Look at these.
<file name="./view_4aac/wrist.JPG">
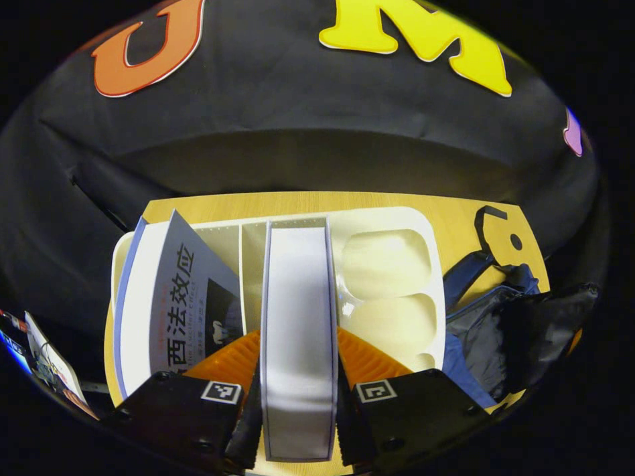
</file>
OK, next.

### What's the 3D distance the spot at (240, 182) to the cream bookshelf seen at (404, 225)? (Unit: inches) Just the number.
14.0

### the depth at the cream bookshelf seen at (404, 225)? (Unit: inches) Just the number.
7.4

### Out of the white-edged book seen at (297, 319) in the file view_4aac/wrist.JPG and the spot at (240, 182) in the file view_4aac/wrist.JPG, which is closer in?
white-edged book seen at (297, 319) in the file view_4aac/wrist.JPG

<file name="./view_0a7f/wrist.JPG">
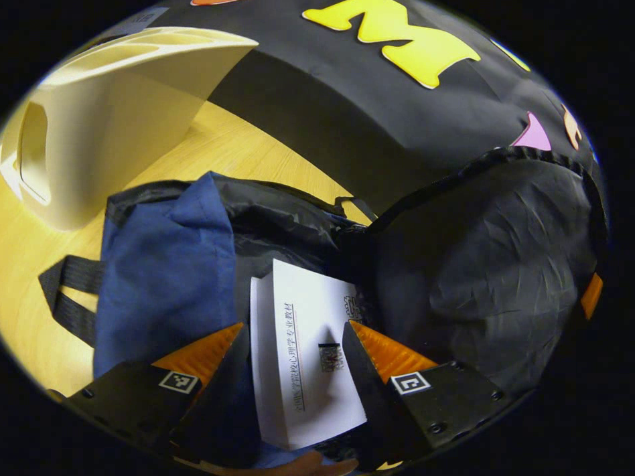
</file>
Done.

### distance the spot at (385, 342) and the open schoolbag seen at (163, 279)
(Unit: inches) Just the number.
5.8

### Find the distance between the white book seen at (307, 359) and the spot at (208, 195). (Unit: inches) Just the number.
6.2

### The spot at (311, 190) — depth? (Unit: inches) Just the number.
15.8

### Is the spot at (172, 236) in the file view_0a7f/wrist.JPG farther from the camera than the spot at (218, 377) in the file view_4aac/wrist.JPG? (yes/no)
yes

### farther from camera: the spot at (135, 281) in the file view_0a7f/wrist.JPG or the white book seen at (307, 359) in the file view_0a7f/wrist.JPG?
white book seen at (307, 359) in the file view_0a7f/wrist.JPG

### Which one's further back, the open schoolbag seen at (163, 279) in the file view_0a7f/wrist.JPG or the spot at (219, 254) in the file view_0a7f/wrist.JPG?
spot at (219, 254) in the file view_0a7f/wrist.JPG

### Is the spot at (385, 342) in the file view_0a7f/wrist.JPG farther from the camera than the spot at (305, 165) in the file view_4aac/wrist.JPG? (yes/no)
no

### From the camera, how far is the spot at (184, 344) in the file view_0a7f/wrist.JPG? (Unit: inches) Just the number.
3.9

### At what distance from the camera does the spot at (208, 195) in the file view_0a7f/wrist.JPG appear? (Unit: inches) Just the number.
5.6

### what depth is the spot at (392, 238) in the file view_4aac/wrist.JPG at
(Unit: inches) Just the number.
7.5

